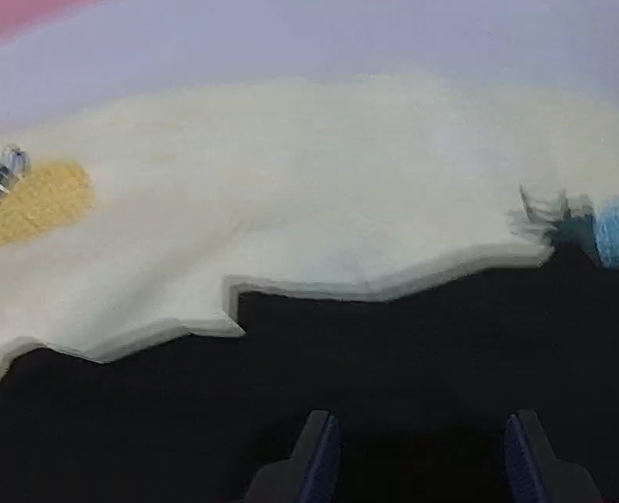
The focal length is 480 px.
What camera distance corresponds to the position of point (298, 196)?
355 millimetres

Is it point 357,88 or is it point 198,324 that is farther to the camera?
point 357,88

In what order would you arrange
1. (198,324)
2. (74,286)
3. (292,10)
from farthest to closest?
1. (292,10)
2. (74,286)
3. (198,324)

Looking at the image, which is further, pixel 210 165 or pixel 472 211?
pixel 210 165

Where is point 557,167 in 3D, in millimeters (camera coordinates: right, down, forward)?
(210, -78, 372)

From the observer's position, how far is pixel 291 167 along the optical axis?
381 mm

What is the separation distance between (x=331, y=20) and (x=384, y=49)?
6.2 centimetres

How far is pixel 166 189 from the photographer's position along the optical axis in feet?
1.239

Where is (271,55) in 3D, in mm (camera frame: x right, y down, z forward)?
(-45, -194, 454)

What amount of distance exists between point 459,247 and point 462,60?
10.06 inches

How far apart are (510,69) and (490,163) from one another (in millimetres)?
166

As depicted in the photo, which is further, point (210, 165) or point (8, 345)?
point (210, 165)

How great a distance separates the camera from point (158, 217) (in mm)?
354

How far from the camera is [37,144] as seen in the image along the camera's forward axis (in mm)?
451

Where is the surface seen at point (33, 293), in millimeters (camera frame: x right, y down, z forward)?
(-209, 25, 315)

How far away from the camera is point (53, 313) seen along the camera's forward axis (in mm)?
299

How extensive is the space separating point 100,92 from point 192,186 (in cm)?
19.7

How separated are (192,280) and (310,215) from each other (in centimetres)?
9.4

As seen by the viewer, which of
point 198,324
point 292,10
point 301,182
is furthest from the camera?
point 292,10

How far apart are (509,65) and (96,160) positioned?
0.428 meters

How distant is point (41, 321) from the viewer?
29.5cm

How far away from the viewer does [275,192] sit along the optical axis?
361mm

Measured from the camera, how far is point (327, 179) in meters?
0.368
